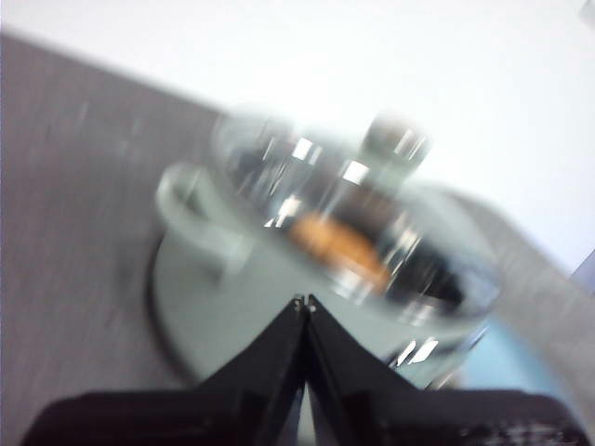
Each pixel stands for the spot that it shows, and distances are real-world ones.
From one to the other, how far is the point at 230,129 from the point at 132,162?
225 millimetres

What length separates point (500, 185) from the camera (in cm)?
113.9

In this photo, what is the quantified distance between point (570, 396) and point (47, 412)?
591mm

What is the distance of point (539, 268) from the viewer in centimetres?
85.3

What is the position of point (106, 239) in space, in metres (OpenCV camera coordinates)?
(-0.170, 0.014, 0.364)

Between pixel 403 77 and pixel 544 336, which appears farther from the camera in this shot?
pixel 403 77

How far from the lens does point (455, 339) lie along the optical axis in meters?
0.271

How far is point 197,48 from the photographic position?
0.718 m

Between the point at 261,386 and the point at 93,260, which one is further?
the point at 93,260

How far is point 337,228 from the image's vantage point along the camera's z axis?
39.4 centimetres

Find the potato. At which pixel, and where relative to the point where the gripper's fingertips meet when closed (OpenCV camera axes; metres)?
[337, 243], offset (0.028, -0.009, 0.234)

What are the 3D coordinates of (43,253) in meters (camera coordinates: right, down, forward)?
(-0.197, 0.022, 0.320)

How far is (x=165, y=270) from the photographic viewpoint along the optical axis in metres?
0.302

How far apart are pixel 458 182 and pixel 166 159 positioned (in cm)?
80.2

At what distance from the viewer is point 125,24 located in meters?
0.668

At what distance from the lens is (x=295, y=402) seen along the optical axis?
0.358 ft

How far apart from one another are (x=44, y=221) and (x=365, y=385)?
0.351m

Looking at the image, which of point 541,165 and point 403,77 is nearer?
point 403,77
